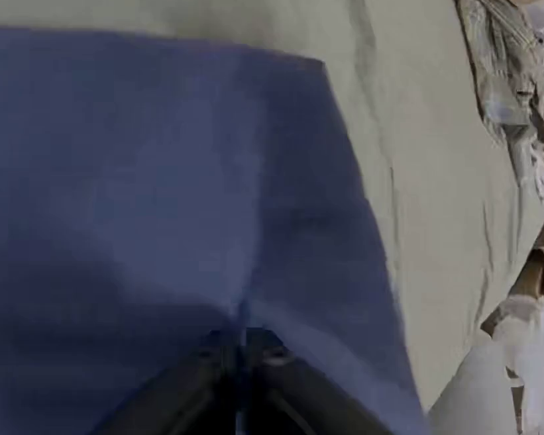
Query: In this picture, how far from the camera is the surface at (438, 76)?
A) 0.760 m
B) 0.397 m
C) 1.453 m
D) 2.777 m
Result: B)
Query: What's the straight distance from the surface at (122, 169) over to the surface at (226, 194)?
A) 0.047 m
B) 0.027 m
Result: A)
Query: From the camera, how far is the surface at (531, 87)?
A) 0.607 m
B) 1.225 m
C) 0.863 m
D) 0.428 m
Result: A)
